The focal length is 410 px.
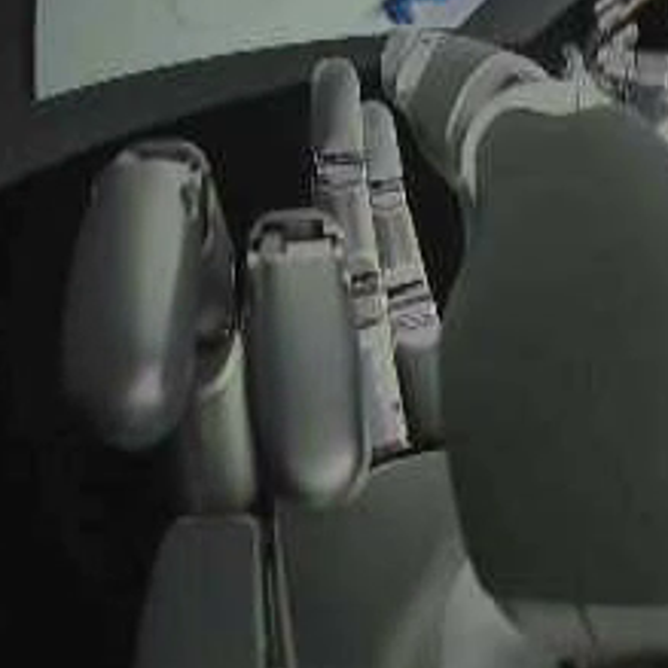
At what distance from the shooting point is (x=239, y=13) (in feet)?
0.637

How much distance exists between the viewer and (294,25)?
9.15 inches

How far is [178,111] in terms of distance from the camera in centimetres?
24.8

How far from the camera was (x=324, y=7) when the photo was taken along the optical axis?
0.750 ft

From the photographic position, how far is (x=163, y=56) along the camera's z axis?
19.2cm
